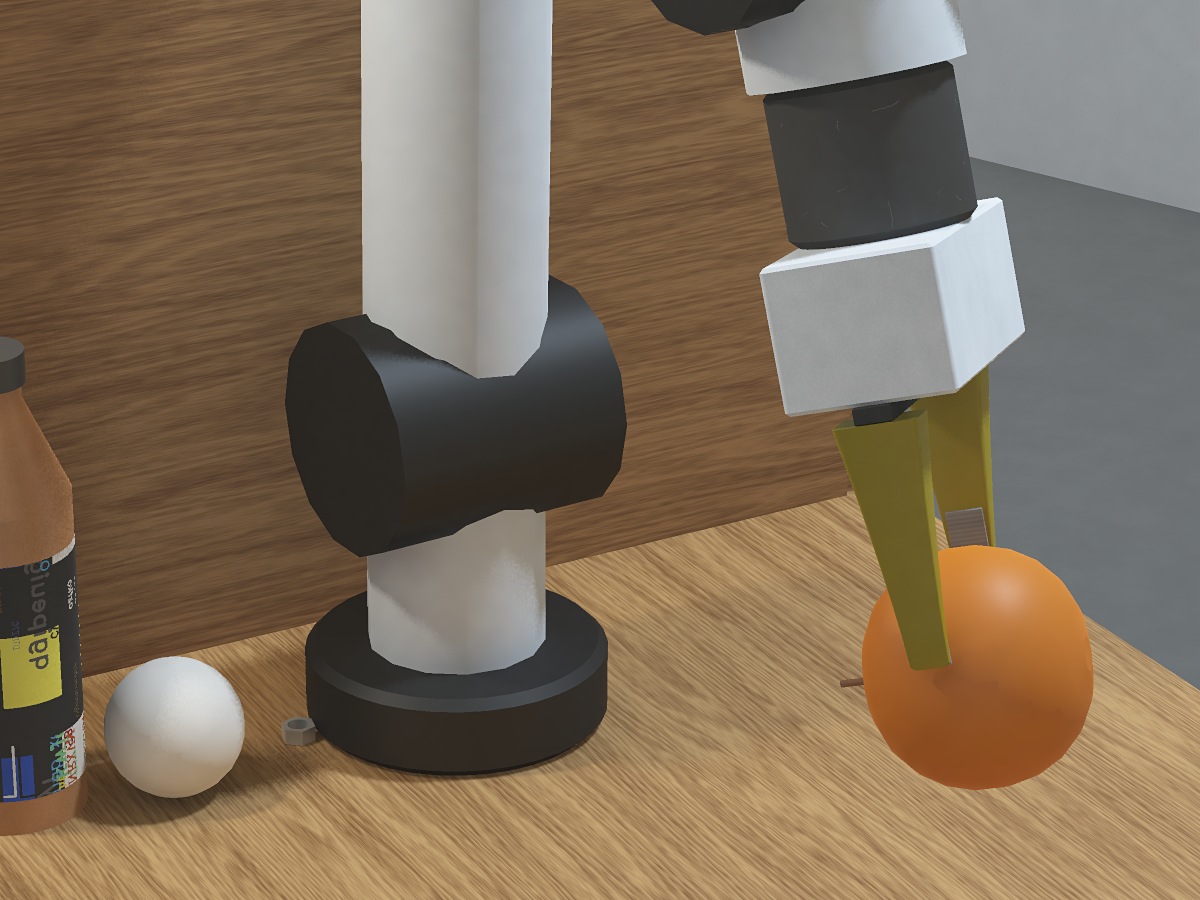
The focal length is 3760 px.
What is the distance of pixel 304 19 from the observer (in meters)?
1.568

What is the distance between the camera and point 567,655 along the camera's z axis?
5.139ft

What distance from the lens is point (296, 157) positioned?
5.213 ft

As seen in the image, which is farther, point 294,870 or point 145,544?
point 145,544

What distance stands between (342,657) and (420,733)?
2.16 inches

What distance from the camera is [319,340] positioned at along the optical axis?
1.517 m

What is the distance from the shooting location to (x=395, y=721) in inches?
60.35

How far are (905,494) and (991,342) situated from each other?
73mm

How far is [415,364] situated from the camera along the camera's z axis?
1.489 meters

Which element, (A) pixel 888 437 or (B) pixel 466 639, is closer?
(A) pixel 888 437

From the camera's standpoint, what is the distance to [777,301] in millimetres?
1213

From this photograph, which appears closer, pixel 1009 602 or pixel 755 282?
pixel 1009 602

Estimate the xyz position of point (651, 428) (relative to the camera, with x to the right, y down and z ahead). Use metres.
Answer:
(0.024, -0.010, 1.735)

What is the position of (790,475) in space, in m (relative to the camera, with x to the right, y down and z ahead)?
(0.091, 0.012, 1.788)

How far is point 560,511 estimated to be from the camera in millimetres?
1725

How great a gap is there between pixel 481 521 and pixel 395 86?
0.186 m

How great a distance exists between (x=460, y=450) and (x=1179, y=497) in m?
2.214
